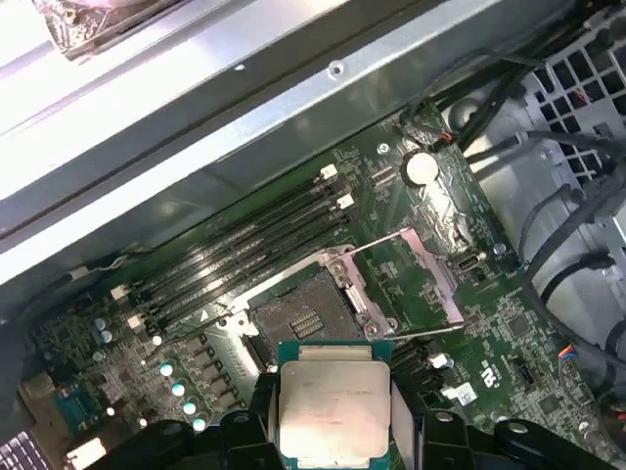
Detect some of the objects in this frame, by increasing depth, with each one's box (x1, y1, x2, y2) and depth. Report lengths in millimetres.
black cable: [466, 130, 622, 164]; 226 mm
black cable: [522, 276, 626, 370]; 245 mm
black cable: [145, 306, 232, 361]; 254 mm
green motherboard: [32, 106, 612, 460]; 255 mm
black cable: [432, 5, 603, 110]; 257 mm
black cable: [558, 358, 593, 417]; 261 mm
black cable: [594, 382, 626, 459]; 261 mm
black cable: [457, 24, 581, 152]; 265 mm
black cable: [598, 319, 626, 393]; 268 mm
black cable: [541, 252, 615, 305]; 269 mm
black cable: [517, 184, 572, 263]; 269 mm

